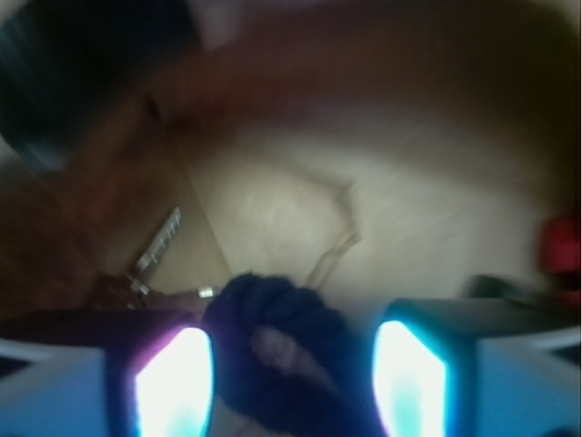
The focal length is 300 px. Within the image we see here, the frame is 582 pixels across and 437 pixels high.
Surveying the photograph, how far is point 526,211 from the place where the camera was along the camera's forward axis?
0.114 m

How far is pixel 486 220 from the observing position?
0.389 feet

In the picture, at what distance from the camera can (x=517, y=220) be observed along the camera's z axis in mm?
115

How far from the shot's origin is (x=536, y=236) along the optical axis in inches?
4.43
